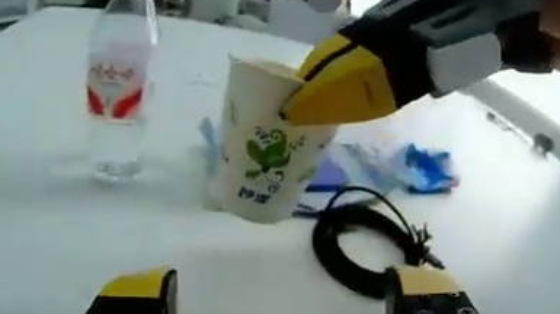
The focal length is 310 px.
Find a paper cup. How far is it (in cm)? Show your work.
Pixel: (265, 167)
Edge pixels: (219, 134), (322, 153)
Span in pixels = √((322 - 219)² + (153 - 134)²) = 105 px
True span ≈ 5.3 cm
Depth = focal length · true span / span in pixels = 310 · 5.3 / 105 = 15.6 cm
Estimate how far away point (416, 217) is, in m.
0.33
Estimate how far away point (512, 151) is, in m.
0.82
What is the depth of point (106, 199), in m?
0.22
